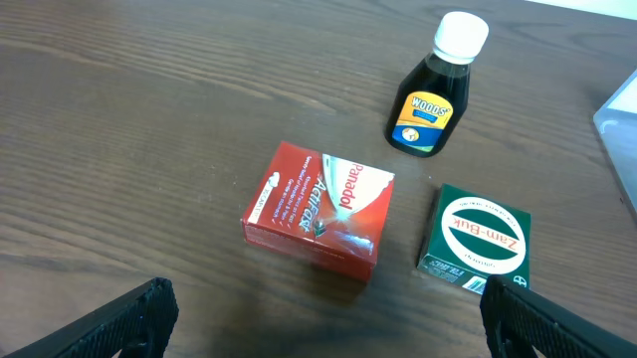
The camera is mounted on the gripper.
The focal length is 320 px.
If the bottle at pixel (430, 102) were dragged vertically to the bottom of the photo, would the bottom-left quarter contain it? no
Would turning the camera right reduce the error in centring the smooth white cap at pixel (463, 29)? yes
Seen from the wrist camera, if a straight sideways move brings the gripper against the smooth white cap at pixel (463, 29), which side of the smooth white cap at pixel (463, 29), left or right, gets touched? left
